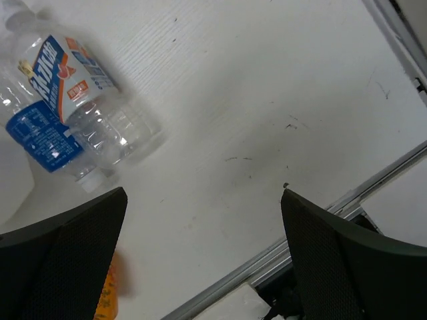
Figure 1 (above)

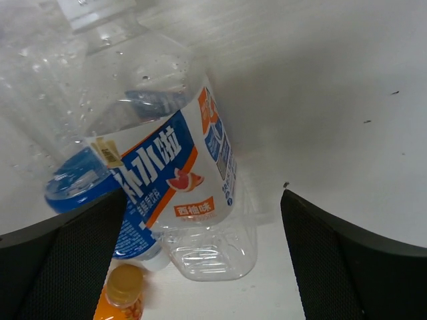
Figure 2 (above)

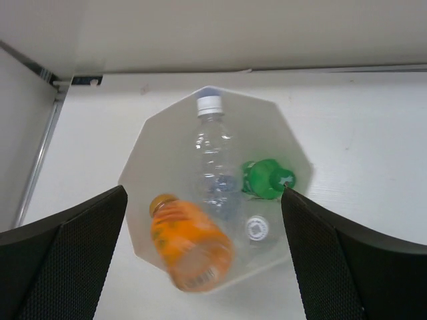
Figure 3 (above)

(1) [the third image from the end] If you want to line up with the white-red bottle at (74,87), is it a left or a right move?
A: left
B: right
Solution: A
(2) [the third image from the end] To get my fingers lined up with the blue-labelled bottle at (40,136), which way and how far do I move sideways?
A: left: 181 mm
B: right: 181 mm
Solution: A
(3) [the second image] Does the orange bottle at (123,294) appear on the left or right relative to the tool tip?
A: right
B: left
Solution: B
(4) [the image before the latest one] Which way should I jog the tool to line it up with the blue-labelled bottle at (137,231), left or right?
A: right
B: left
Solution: B
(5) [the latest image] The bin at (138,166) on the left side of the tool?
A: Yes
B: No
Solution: A
